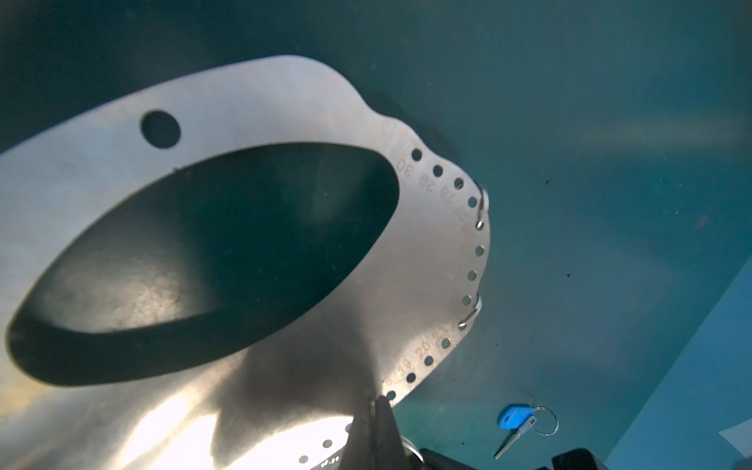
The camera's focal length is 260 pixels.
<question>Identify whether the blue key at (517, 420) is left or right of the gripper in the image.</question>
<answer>right</answer>
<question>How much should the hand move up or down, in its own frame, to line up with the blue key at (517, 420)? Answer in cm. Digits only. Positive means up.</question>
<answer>-13.8</answer>
